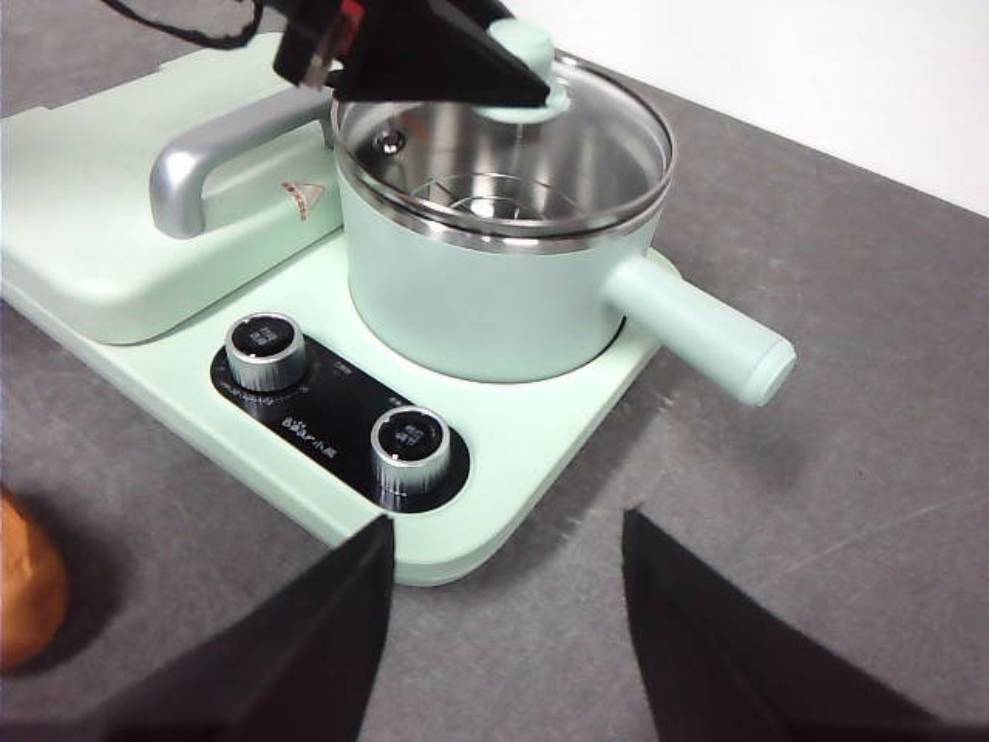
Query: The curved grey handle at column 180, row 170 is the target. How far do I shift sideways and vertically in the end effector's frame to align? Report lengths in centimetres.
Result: The alignment correction needed for the curved grey handle at column 180, row 170 in the gripper frame is 14.8 centimetres to the left and 4.1 centimetres up.
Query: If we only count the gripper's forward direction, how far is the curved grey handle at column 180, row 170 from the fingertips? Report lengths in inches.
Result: It's 8.8 inches.
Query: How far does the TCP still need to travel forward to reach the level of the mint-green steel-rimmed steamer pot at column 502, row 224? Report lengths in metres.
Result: 0.170 metres from the fingertips.
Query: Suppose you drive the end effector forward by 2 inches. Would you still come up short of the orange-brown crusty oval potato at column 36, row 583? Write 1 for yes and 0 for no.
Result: 1
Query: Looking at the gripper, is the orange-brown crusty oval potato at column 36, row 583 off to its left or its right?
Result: The answer is left.
